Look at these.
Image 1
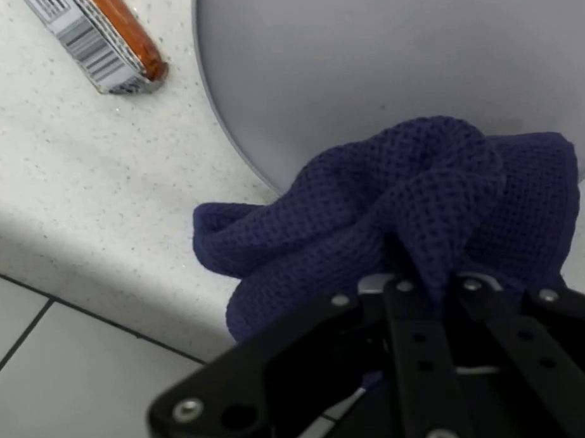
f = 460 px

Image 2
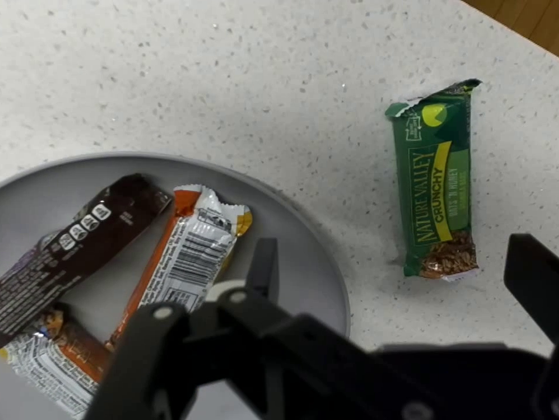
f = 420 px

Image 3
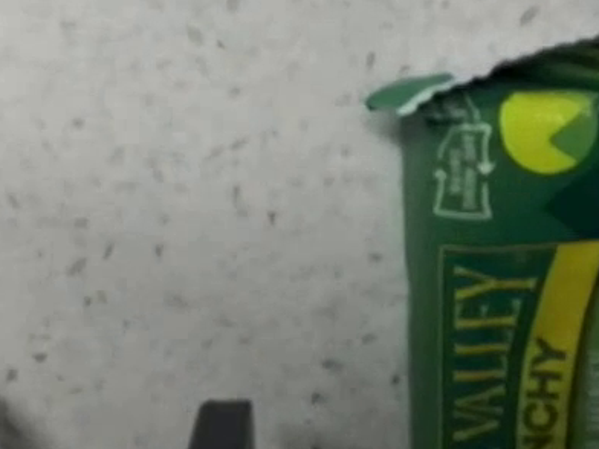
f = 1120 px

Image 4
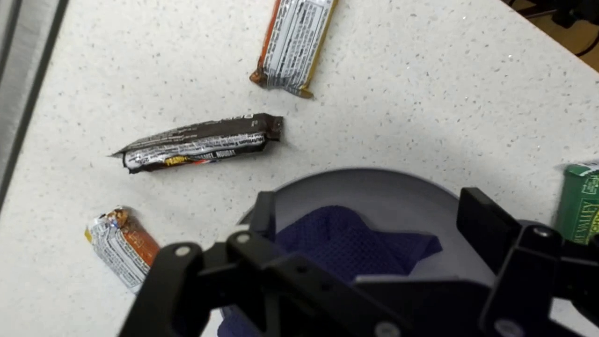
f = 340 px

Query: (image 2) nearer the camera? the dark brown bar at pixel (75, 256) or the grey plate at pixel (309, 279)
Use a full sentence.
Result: Looking at the dark brown bar at pixel (75, 256) and the grey plate at pixel (309, 279), the camera sits closer to the dark brown bar.
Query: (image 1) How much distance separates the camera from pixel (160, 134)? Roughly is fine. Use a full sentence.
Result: The camera is separated from pixel (160, 134) by 13 inches.
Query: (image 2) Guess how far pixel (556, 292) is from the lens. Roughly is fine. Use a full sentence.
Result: As far as I can tell, pixel (556, 292) is 5 inches from the camera.
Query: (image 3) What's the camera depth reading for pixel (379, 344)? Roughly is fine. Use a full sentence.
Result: The image puts pixel (379, 344) at a depth of 7 inches.
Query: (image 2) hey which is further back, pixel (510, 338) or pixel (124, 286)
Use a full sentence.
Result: Seen from the camera, of pixel (510, 338) and pixel (124, 286) the further one is pixel (510, 338).
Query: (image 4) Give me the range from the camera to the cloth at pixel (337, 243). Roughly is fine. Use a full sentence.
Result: The estimated depth of the cloth at pixel (337, 243) from the camera is 11 inches.
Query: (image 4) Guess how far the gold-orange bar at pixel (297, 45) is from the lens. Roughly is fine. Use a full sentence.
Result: The camera is separated from the gold-orange bar at pixel (297, 45) by 9 inches.
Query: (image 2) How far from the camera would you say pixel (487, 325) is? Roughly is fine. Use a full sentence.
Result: Pixel (487, 325) lies at roughly 13 inches from the camera.
